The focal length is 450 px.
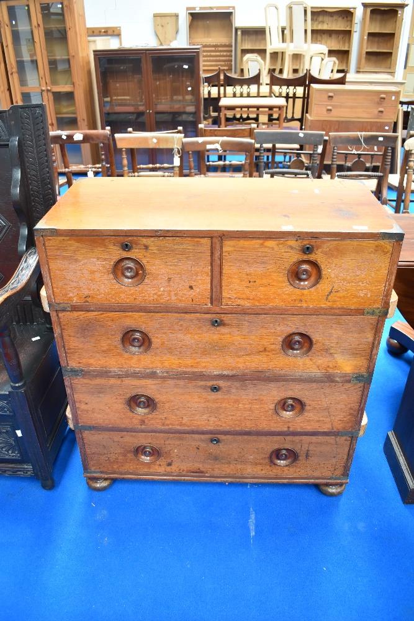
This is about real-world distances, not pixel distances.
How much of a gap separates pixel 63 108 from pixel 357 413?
5594 mm

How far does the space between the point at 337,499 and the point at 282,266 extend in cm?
104

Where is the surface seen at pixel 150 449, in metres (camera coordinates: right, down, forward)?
(-0.21, 0.51, 1.66)

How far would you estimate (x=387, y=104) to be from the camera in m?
4.65

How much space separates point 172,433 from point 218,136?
214 cm

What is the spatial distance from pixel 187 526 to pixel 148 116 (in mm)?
4964

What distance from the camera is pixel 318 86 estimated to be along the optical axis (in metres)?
4.84

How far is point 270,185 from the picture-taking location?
5.33ft

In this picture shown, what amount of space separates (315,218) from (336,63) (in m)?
6.74

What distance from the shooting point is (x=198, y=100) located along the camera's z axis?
5.28 meters

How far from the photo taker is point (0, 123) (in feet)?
5.46

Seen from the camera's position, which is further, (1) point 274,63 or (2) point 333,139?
(1) point 274,63

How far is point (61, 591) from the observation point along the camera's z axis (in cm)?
146

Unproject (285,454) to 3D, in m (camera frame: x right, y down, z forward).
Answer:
(0.28, 0.52, 1.64)

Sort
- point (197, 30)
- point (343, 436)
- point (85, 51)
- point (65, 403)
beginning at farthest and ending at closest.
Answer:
point (197, 30)
point (85, 51)
point (65, 403)
point (343, 436)

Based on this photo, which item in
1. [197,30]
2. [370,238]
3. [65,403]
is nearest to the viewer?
[370,238]

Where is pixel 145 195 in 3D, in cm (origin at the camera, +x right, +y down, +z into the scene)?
(-20, -38, 149)

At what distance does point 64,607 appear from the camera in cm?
141

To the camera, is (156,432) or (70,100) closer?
(156,432)

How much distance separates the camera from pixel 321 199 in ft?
4.81

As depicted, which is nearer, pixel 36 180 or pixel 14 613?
pixel 14 613

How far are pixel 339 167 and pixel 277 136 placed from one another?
234cm

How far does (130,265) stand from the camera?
127cm
